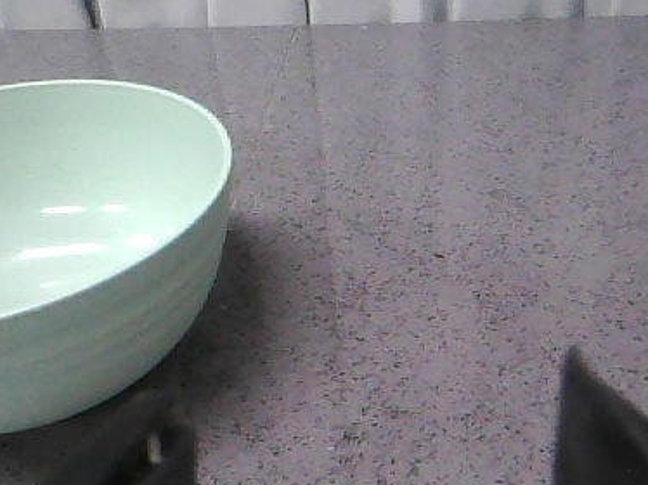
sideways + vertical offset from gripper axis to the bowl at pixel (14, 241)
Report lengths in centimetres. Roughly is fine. 18 centimeters left, then 10 centimeters down.
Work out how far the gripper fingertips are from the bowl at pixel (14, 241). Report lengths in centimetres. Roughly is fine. Roughly 37 centimeters.
